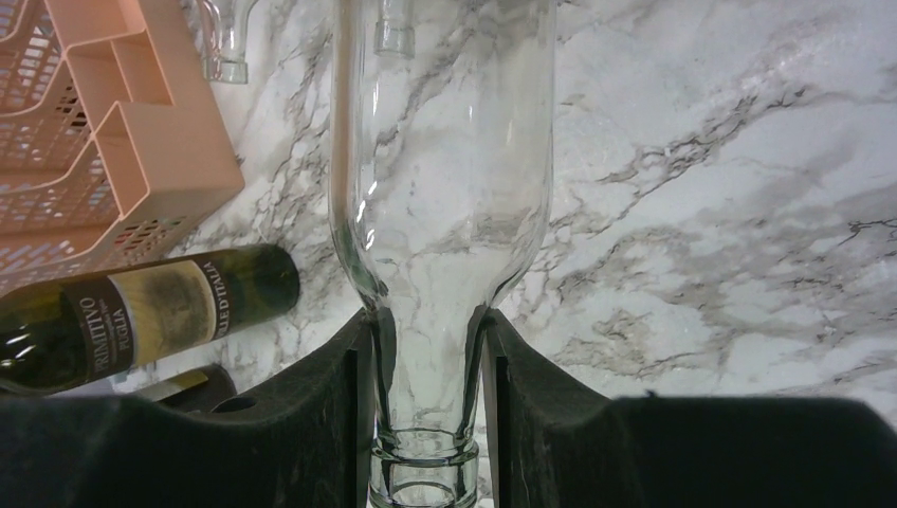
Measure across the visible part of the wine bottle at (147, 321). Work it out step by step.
Actual size ~ 6.9 cm
Opposite edges: (137, 266), (154, 359)
Apparent size = sqrt((154 - 137)**2 + (359 - 266)**2) = 95 px
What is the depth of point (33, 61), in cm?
51.7
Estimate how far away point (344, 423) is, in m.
0.09
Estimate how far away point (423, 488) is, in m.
0.12
